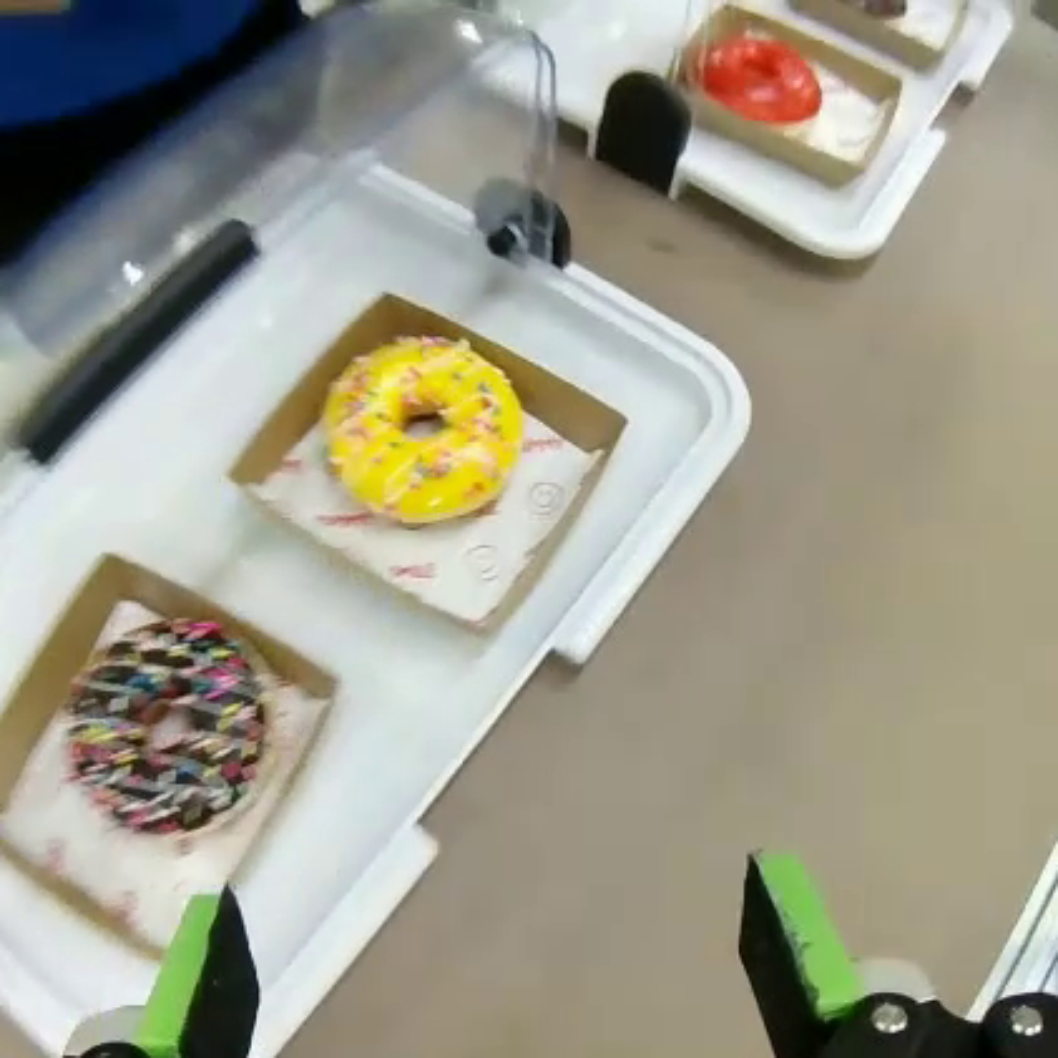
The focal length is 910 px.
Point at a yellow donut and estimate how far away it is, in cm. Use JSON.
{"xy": [415, 478], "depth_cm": 39.8}
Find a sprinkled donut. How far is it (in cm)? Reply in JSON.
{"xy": [179, 677], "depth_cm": 36.5}
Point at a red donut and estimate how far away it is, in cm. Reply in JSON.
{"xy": [755, 76], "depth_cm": 49.3}
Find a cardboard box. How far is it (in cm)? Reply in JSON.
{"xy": [566, 408], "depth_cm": 42.9}
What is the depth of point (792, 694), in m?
0.406
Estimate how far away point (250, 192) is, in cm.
25.8
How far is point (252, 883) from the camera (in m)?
0.369
